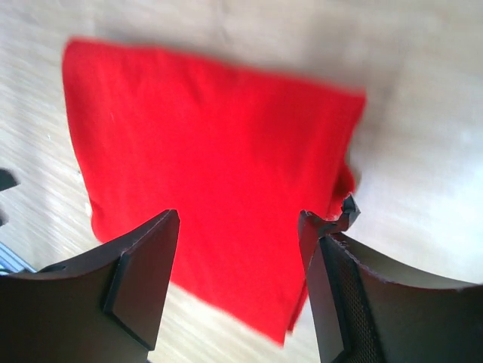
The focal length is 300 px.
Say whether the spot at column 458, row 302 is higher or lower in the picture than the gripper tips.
The spot at column 458, row 302 is lower in the picture.
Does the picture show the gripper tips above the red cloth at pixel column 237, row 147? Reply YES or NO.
NO.
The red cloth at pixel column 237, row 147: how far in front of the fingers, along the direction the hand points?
Looks like 59 millimeters.
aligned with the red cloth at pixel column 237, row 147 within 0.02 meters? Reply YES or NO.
YES
